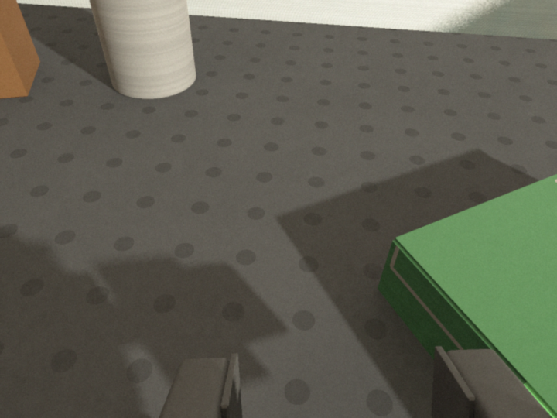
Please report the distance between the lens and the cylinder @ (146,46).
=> 23.2 cm
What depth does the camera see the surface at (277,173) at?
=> 20.6 cm
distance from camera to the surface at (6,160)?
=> 20.9 cm
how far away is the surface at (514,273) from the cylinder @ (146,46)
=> 20.9 cm
